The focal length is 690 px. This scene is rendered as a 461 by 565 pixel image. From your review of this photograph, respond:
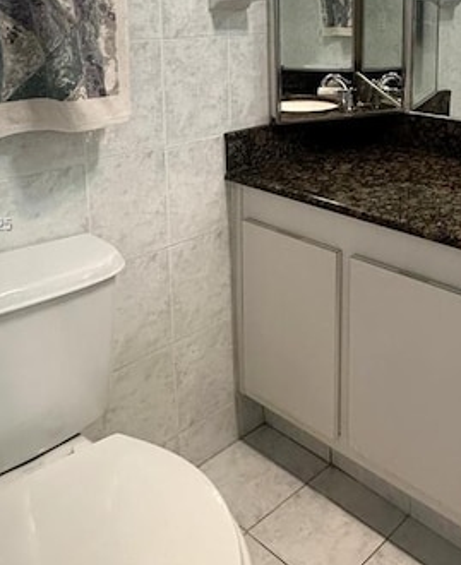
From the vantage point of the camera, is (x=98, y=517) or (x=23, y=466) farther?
(x=23, y=466)

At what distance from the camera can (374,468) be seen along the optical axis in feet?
5.61

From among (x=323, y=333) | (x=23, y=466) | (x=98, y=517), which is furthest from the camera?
(x=323, y=333)

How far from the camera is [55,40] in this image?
4.49 ft

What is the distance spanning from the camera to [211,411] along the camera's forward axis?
2063mm

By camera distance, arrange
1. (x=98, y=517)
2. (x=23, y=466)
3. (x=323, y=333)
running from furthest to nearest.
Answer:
1. (x=323, y=333)
2. (x=23, y=466)
3. (x=98, y=517)

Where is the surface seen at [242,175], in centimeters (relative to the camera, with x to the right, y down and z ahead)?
(4, -29, 186)

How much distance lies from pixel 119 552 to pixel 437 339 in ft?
2.41

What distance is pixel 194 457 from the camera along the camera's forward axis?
6.73ft

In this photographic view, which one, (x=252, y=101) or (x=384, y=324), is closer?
(x=384, y=324)

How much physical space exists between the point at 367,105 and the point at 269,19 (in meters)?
0.39

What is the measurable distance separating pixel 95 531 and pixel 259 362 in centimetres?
88

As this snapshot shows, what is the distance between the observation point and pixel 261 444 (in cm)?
214

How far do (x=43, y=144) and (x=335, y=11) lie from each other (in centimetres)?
90

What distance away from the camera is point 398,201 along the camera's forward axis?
155cm

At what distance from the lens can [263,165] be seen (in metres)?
1.93

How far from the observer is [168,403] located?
1.95m

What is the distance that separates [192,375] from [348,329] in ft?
1.68

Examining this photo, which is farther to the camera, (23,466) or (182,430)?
(182,430)

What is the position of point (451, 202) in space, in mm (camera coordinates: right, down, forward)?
(505, -182, 1516)

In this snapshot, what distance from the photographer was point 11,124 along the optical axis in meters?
1.40

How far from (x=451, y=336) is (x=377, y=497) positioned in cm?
67

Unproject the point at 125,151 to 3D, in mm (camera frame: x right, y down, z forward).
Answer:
(-236, -310, 1659)
